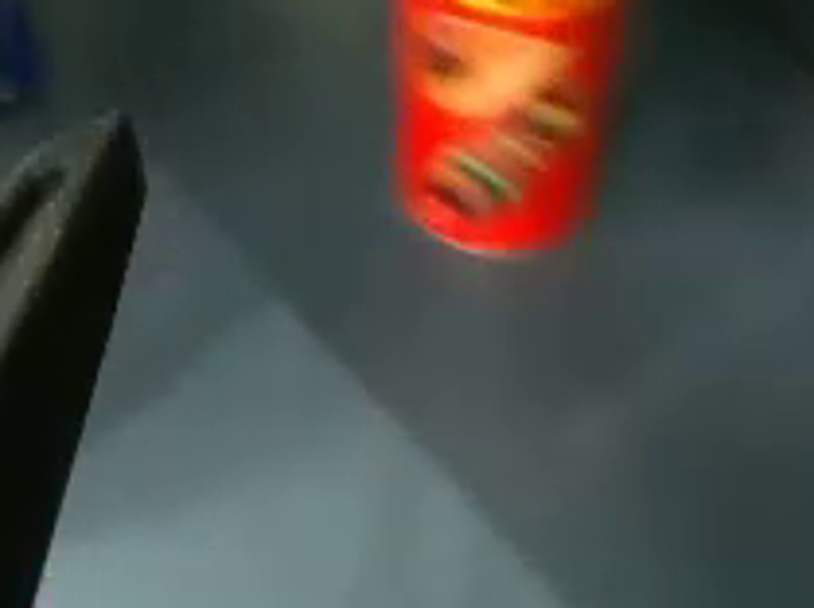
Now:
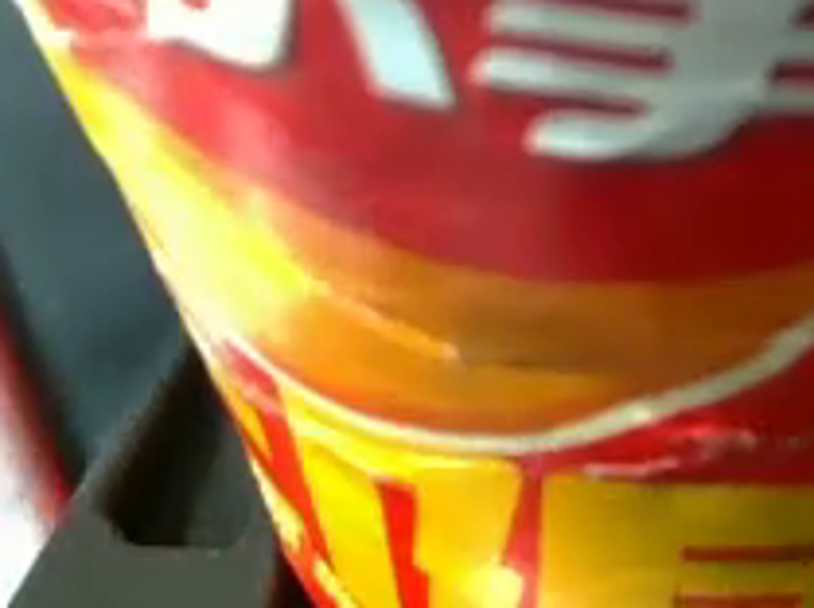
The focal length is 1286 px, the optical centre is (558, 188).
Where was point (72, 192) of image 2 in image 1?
out of view
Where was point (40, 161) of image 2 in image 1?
out of view
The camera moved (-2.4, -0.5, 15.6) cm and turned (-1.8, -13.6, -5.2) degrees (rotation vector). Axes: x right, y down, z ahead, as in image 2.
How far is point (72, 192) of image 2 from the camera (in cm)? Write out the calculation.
In image 1: out of view, so can't triangulate
Depth by eye ≈ 29.9 cm
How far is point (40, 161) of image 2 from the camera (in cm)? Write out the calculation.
In image 1: out of view, so can't triangulate
Depth by eye ≈ 30.5 cm
